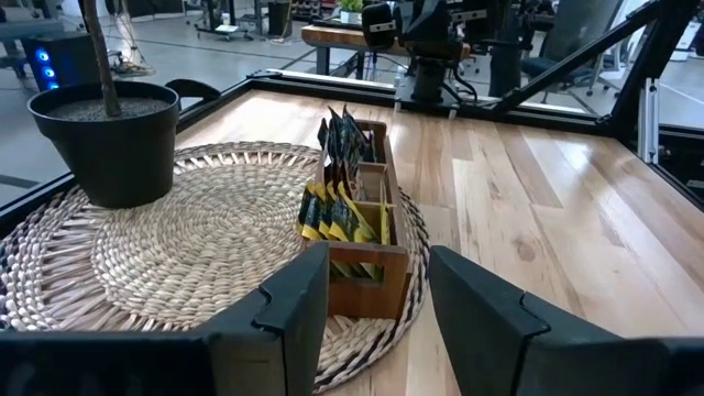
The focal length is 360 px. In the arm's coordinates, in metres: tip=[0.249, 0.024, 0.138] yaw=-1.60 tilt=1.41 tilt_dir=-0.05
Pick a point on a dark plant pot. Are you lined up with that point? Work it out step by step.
Dark plant pot: pixel (116, 153)
Where the gripper would land if lowered vertically: below the image
Error right in the image ≈ -0.218 m
Error up in the image ≈ 0.209 m
Image right, in the arm's axes = (cos(yaw), sin(yaw)) = (cos(-1.60), sin(-1.60)) = (-0.029, -1.000)
Image up, in the arm's axes = (-sin(yaw), cos(yaw)) = (1.000, -0.029)
Move = error right * image right + error up * image up = -0.218 * (-0.029, -1.000) + 0.209 * (1.000, -0.029) = (0.215, 0.212) m
New position = tip + move = (0.249, 0.024) + (0.215, 0.212) = (0.464, 0.236) m
Length of the move = sqrt(0.215^2 + 0.212^2) = 0.302 m
Lined up (within 0.02 m)? 0.302 >= 0.02, so no
